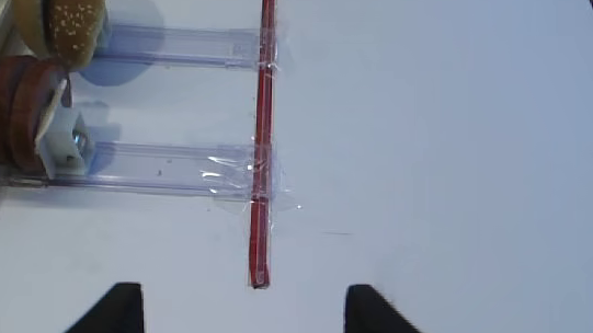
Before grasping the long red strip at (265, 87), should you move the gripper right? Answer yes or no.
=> Yes.
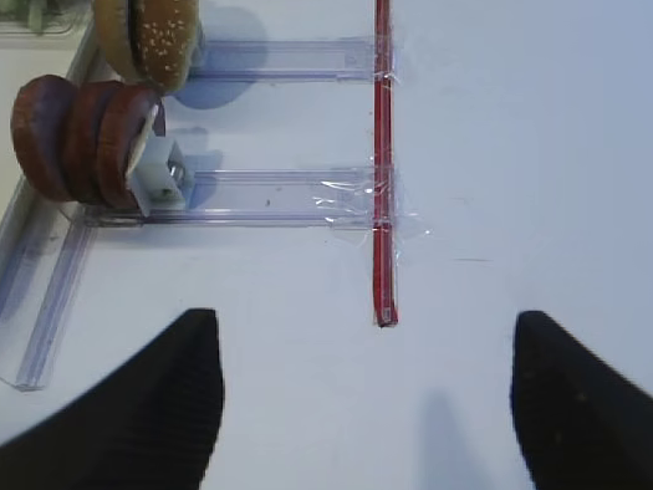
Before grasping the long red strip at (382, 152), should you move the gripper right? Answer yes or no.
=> Yes.
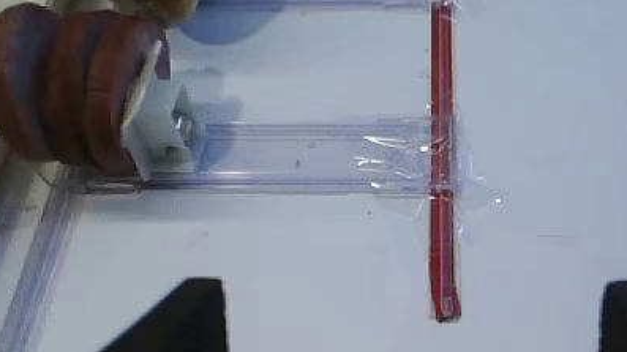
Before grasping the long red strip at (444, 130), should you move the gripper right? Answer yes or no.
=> Yes.
